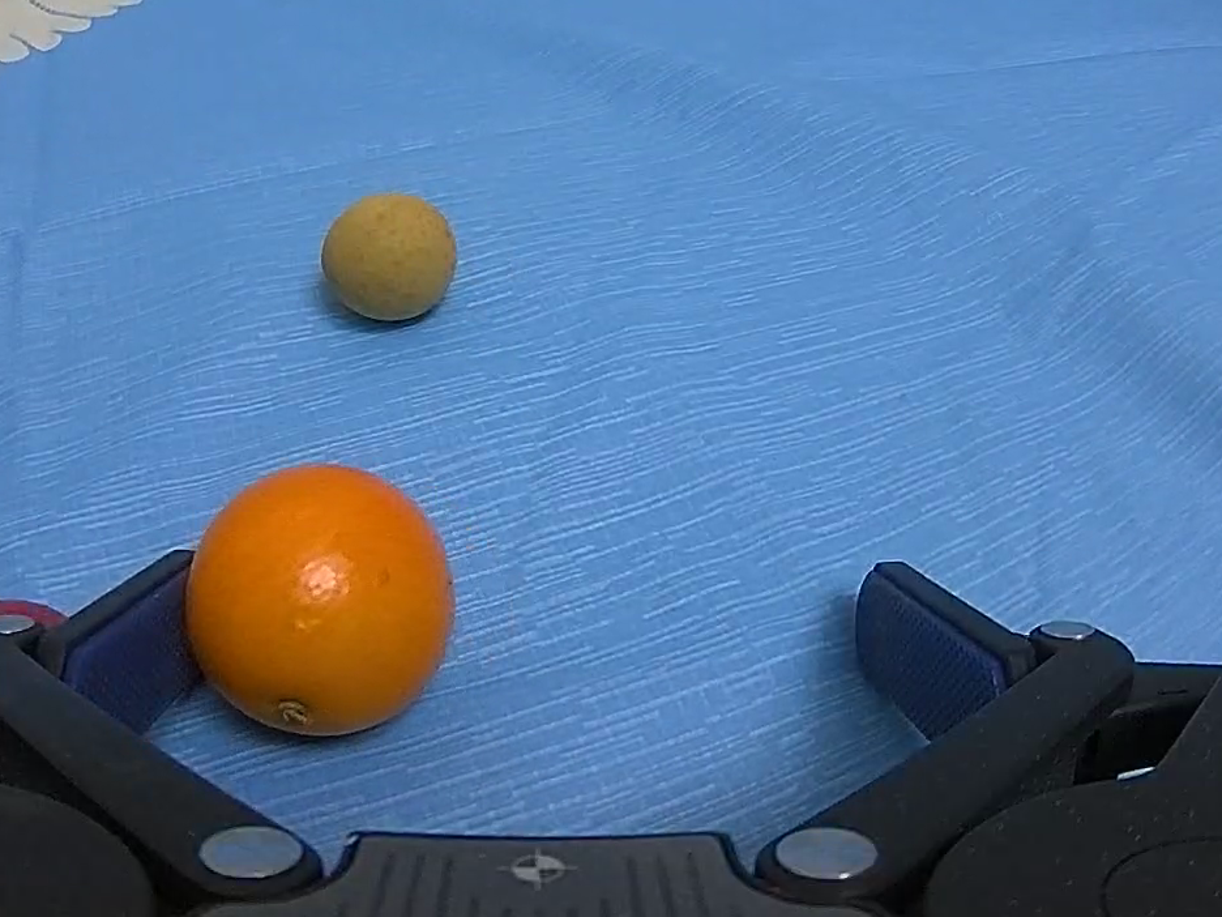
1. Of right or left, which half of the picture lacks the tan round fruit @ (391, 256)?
Right.
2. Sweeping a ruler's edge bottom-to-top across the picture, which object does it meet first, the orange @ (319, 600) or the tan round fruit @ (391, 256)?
The orange.
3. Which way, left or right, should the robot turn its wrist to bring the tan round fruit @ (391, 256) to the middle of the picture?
Left.
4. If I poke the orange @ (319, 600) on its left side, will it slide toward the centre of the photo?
Yes.
